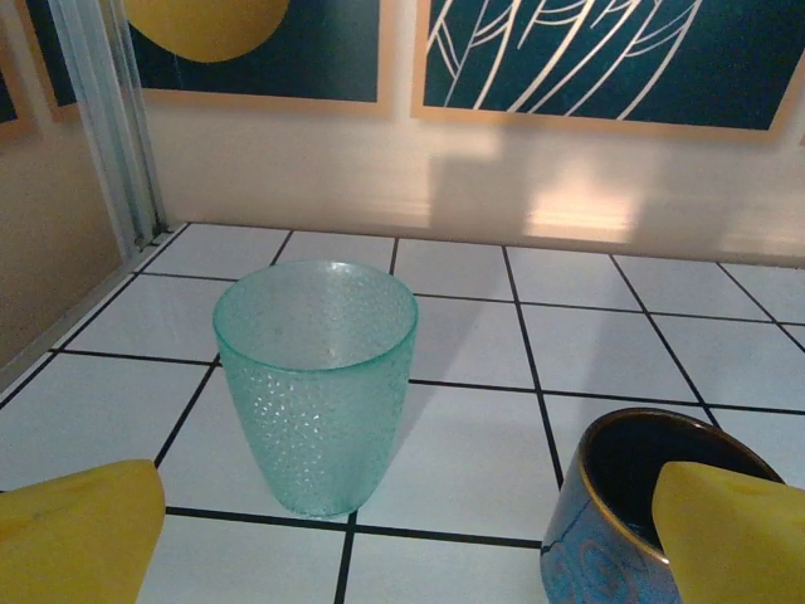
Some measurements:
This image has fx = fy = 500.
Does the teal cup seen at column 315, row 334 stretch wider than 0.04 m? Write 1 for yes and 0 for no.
1
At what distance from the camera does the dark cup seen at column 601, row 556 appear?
0.148 m
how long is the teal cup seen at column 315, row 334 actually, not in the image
0.109 m
